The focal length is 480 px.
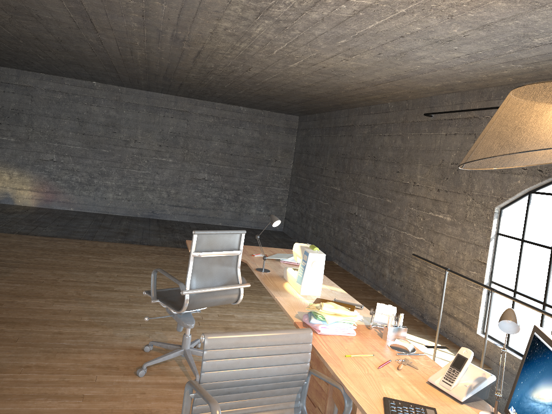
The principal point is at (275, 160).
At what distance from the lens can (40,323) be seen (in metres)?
3.74

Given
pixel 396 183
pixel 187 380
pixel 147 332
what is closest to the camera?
pixel 187 380

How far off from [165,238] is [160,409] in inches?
213

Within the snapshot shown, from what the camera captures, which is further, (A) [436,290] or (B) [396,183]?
(B) [396,183]

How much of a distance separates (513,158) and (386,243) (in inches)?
185

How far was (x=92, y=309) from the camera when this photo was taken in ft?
13.8

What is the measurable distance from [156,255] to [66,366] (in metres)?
3.32

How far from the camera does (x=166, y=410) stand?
2.78m

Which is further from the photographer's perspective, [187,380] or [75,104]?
[75,104]

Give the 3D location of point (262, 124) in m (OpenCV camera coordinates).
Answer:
(-0.29, -0.79, 10.40)

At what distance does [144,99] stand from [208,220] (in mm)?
2872

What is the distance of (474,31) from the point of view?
3.00m

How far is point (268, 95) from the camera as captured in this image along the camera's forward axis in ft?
25.0

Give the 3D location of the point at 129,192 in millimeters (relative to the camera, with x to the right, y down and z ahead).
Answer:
(-3011, 655, 9752)

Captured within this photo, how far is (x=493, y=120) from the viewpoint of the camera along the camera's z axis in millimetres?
1395

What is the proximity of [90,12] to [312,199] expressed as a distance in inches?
233

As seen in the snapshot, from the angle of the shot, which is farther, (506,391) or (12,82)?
(12,82)

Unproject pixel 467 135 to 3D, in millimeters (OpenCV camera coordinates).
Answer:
(1959, -258, 4877)

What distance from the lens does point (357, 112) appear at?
7598 mm

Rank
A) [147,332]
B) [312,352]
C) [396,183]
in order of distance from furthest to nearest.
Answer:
[396,183] > [147,332] > [312,352]

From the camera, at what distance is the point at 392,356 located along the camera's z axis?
2.16 metres

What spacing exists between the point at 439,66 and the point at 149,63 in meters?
3.70

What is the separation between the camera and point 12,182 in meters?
9.19
